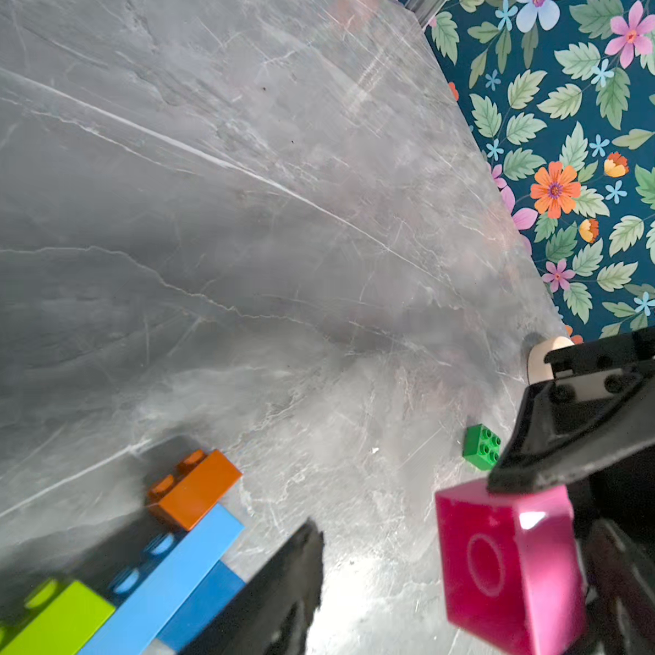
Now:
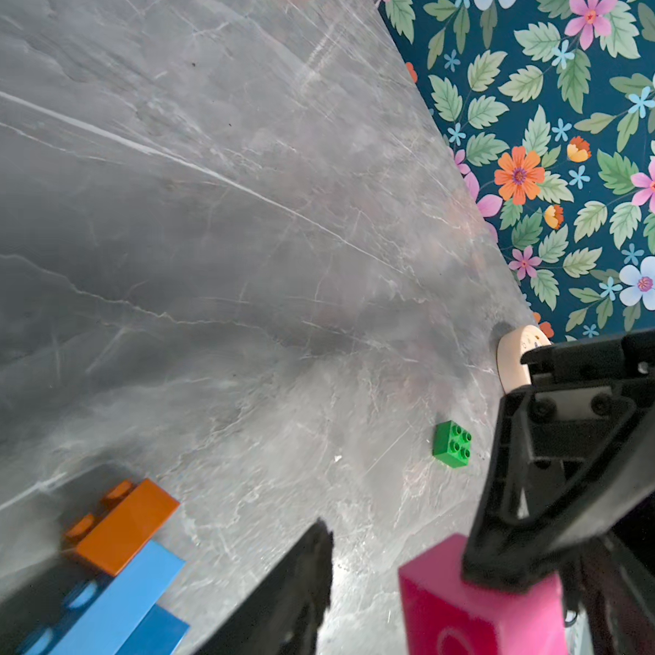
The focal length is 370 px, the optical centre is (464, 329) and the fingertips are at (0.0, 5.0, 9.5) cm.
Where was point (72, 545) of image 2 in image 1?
[155, 501]
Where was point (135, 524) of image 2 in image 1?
[205, 488]
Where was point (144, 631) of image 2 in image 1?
[210, 582]
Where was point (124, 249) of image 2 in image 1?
[202, 250]
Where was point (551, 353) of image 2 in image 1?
[572, 350]
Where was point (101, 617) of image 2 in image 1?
[176, 566]
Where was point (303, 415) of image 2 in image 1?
[346, 407]
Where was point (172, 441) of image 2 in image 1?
[234, 420]
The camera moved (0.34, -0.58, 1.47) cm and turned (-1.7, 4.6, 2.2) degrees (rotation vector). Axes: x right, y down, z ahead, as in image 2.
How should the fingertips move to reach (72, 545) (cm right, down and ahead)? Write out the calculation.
In image 1: (155, 501)
Lens distortion: small
Without the rotation = (155, 501) rotated by (1.7, -4.6, -2.2) degrees = (113, 513)
Parallax in x = 113 - 72 = 41 px
Pixels from centre = 113 - 464 = -351 px
Depth = (focal length * move right - pixels from centre * move ahead) / parallax = (370 * 0.34 - (-351) * 1.47) / 41 = (125.8 - (-515.97)) / 41 = 641.77 / 41 = 15.7 cm
Right of the camera ≈ -16.7 cm
Down from the camera ≈ 8.6 cm
From the fingertips = (right, down, depth) - fingertips = (-16.7, 8.6, 15.7) - (0.0, 5.0, 9.5) = (-16.7, 3.6, 6.2) cm
Would the fingertips close on that exact spot? no
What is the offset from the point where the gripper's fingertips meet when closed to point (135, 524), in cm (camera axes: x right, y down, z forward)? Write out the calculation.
In image 1: (205, 488)
Lens distortion: small
Without the rotation = (205, 488) rotated by (1.7, -4.6, -2.2) degrees = (168, 495)
Parallax in x = 168 - 135 = 33 px
Pixels from centre = 168 - 464 = -296 px
Depth = (focal length * move right - pixels from centre * move ahead) / parallax = (370 * 0.34 - (-296) * 1.47) / 33 = (125.8 - (-435.12)) / 33 = 560.92 / 33 = 17.0 cm
Right of the camera ≈ -15.2 cm
Down from the camera ≈ 8.4 cm
From the fingertips = (right, down, depth) - fingertips = (-15.2, 8.4, 17.0) - (0.0, 5.0, 9.5) = (-15.2, 3.4, 7.5) cm
Would the fingertips close on that exact spot? no
